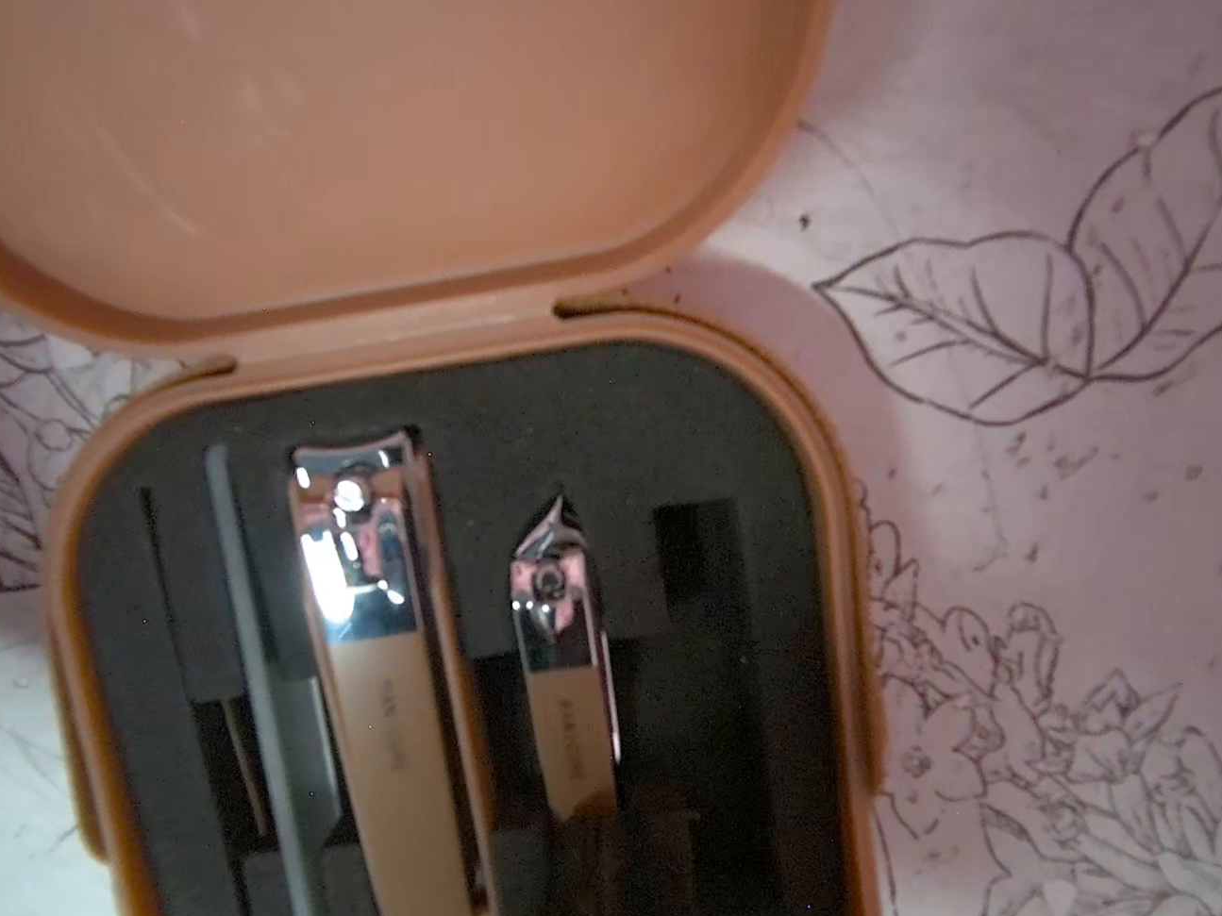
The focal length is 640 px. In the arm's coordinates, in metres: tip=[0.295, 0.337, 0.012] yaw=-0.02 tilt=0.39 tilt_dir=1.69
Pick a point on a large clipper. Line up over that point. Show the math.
Large clipper: at (390, 723)
Spot straight below the gripper: (602, 818)
Offset right in the image ≈ -0.028 m
Offset up in the image ≈ 0.022 m
Image right, in the arm's axes = (cos(yaw), sin(yaw)) = (cos(-0.02), sin(-0.02)) = (1.000, -0.020)
Image up, in the arm's axes = (-sin(yaw), cos(yaw)) = (0.020, 1.000)
Move = offset right × image right + offset up × image up = -0.028 × (1.000, -0.020) + 0.022 × (0.020, 1.000) = (-0.028, 0.023) m
Goal = tip + move = (0.295, 0.337) + (-0.028, 0.023) = (0.267, 0.360) m
Length of the move = √((-0.028)² + 0.023²) = 0.036 m
Lined up already (within 0.02 m)? 0.036 ≥ 0.02, so no
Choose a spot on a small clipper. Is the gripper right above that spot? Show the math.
Small clipper: at (560, 684)
Spot straight below the gripper: (602, 818)
Offset right in the image ≈ -0.006 m
Offset up in the image ≈ 0.027 m
Image right, in the arm's axes = (cos(yaw), sin(yaw)) = (cos(-0.02), sin(-0.02)) = (1.000, -0.020)
Image up, in the arm's axes = (-sin(yaw), cos(yaw)) = (0.020, 1.000)
Move = offset right × image right + offset up × image up = -0.006 × (1.000, -0.020) + 0.027 × (0.020, 1.000) = (-0.005, 0.027) m
Goal = tip + move = (0.295, 0.337) + (-0.005, 0.027) = (0.290, 0.364) m
Length of the move = √((-0.005)² + 0.027²) = 0.027 m
Lined up (within 0.02 m)? 0.027 ≥ 0.02, so no
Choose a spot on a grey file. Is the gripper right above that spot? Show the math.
Grey file: at (272, 723)
Spot straight below the gripper: (602, 818)
Offset right in the image ≈ -0.045 m
Offset up in the image ≈ 0.021 m
Image right, in the arm's axes = (cos(yaw), sin(yaw)) = (cos(-0.02), sin(-0.02)) = (1.000, -0.020)
Image up, in the arm's axes = (-sin(yaw), cos(yaw)) = (0.020, 1.000)
Move = offset right × image right + offset up × image up = -0.045 × (1.000, -0.020) + 0.021 × (0.020, 1.000) = (-0.045, 0.022) m
Goal = tip + move = (0.295, 0.337) + (-0.045, 0.022) = (0.250, 0.359) m
Length of the move = √((-0.045)² + 0.022²) = 0.050 m
Lined up (within 0.02 m)? 0.050 ≥ 0.02, so no
